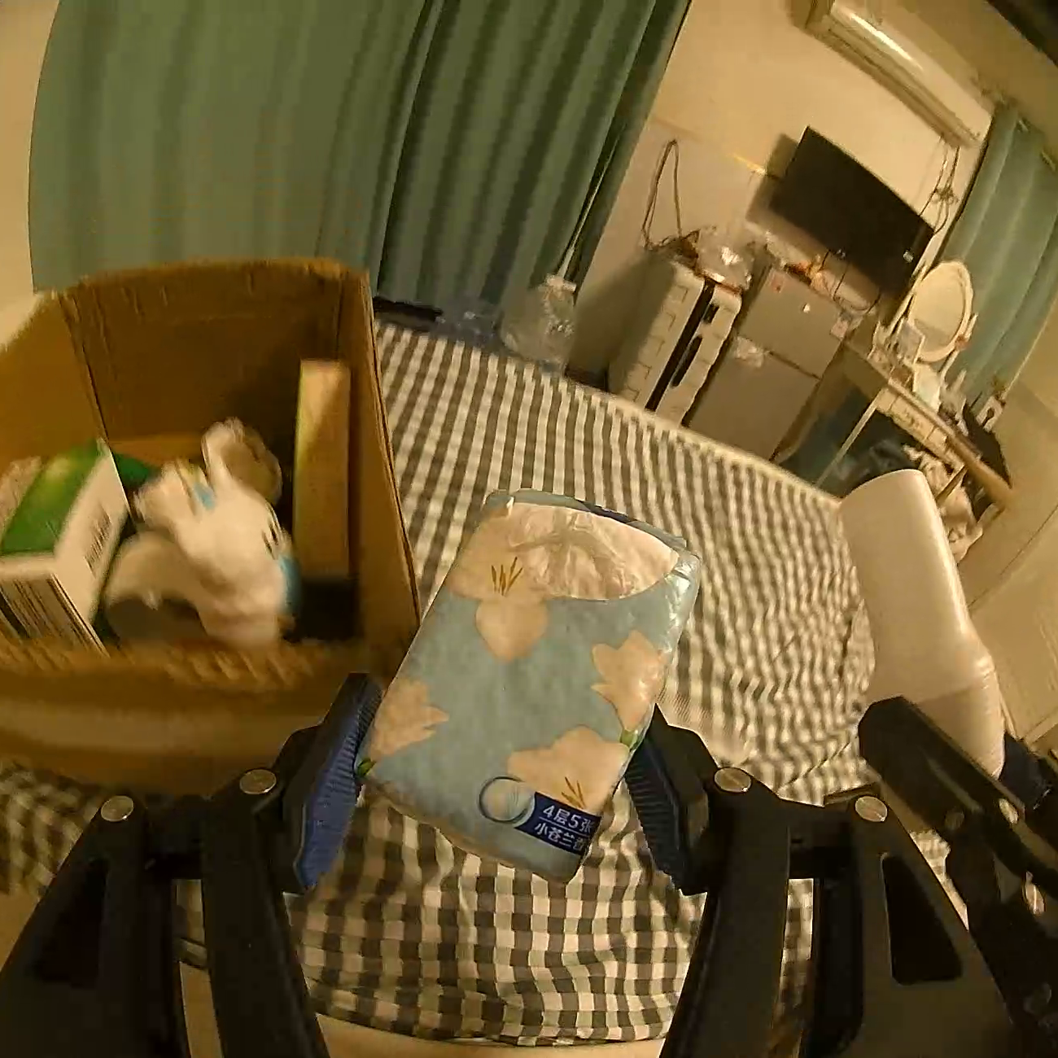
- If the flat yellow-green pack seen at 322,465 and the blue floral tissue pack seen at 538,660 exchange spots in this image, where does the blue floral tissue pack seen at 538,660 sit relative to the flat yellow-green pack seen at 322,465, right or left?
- Left.
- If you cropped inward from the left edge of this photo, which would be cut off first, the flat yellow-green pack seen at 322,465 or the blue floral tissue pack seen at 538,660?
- The flat yellow-green pack.
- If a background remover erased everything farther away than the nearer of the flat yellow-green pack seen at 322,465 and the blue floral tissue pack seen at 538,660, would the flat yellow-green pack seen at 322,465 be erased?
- Yes.
